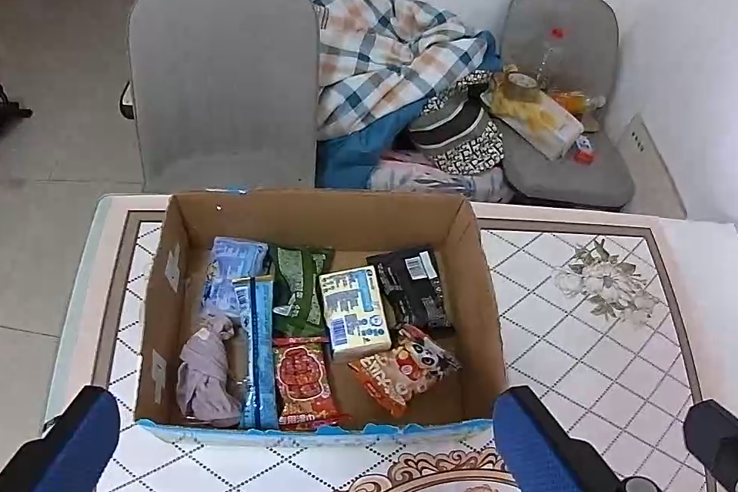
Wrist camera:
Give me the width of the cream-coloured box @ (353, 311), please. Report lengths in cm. 6.4
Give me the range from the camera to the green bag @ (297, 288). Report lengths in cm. 50.7
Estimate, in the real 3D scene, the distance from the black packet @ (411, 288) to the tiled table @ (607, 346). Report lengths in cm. 29.5
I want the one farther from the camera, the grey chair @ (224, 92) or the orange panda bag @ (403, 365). grey chair
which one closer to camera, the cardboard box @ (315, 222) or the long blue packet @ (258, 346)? long blue packet
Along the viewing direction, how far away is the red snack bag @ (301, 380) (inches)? 18.9
